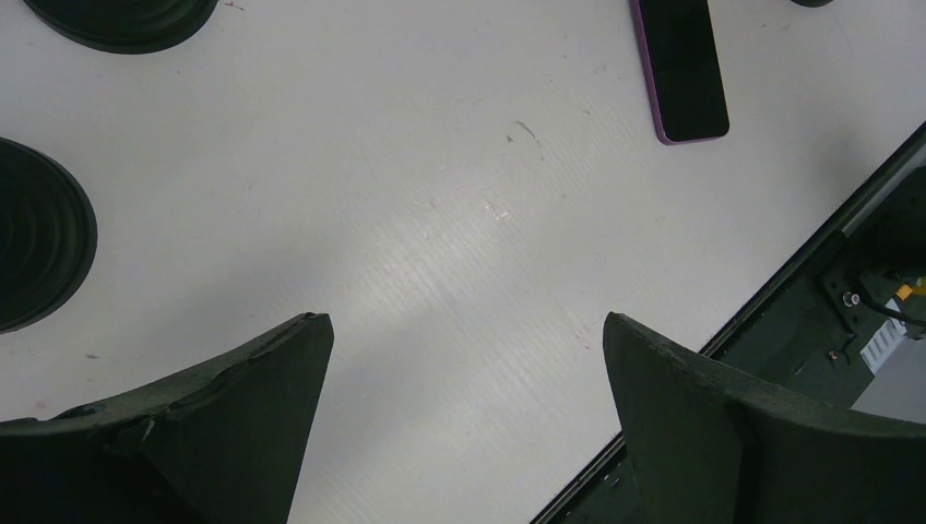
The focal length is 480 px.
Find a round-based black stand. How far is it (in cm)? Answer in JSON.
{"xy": [46, 212], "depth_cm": 26.6}
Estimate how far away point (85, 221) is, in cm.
27.7
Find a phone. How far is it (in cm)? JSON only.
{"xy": [673, 21], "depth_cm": 39.7}
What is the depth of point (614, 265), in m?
0.38
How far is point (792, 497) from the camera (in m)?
0.06
